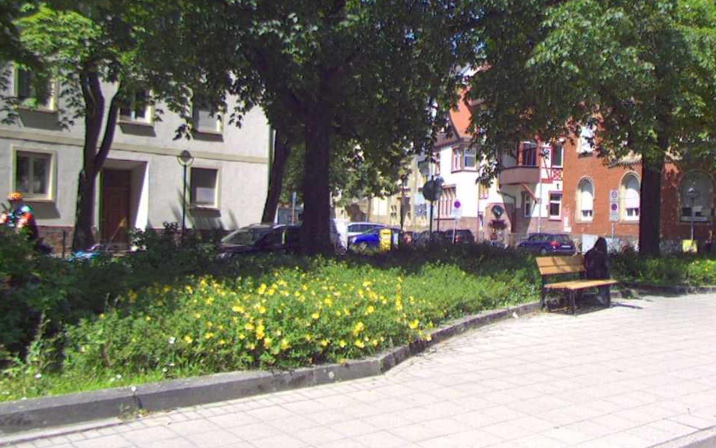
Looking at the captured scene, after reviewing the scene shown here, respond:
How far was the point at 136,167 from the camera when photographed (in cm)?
2922

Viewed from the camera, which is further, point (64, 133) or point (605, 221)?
point (605, 221)

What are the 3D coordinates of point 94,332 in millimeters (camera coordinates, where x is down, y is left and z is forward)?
(800, 1999, 5759)

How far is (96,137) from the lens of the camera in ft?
91.0

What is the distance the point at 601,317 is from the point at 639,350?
2.61 m

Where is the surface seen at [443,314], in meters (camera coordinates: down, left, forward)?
(1.07, -1.05, 9.02)

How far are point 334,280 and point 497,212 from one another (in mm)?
52885

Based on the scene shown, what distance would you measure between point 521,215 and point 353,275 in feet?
172

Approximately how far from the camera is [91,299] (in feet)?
27.0

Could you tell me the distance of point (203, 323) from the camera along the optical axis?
6.04m

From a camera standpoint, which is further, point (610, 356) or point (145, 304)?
point (610, 356)

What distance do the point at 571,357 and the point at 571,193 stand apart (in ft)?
133

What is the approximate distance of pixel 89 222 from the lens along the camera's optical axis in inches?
936

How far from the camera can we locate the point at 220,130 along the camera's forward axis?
30.9 m

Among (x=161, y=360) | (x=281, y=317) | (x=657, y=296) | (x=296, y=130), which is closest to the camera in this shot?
(x=161, y=360)

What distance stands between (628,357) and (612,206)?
3115 cm

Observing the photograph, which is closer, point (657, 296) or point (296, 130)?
point (657, 296)

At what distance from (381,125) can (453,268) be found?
7550mm

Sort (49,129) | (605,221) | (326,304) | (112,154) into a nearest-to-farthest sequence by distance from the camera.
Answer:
(326,304) < (49,129) < (112,154) < (605,221)

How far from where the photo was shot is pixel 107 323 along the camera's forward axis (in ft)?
19.5

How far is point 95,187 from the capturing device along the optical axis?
2767cm

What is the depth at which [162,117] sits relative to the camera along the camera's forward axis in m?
29.5

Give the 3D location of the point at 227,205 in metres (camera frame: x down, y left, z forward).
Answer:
(-0.72, 5.39, 31.34)
